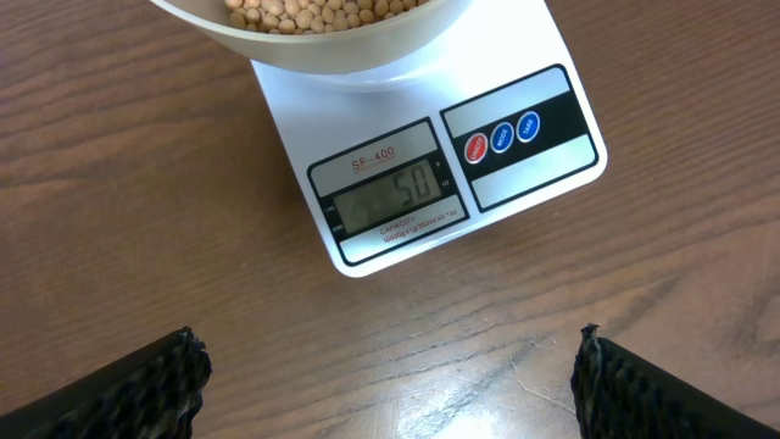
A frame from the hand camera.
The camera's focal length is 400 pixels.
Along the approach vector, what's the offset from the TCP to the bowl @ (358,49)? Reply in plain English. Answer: I'd say 0.072m.
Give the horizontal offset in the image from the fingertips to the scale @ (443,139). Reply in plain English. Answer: 0.025m right or so.
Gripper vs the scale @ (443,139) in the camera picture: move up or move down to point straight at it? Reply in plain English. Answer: Needs to go up.
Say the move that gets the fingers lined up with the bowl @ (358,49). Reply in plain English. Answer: Just 0.011m left and 0.065m up.
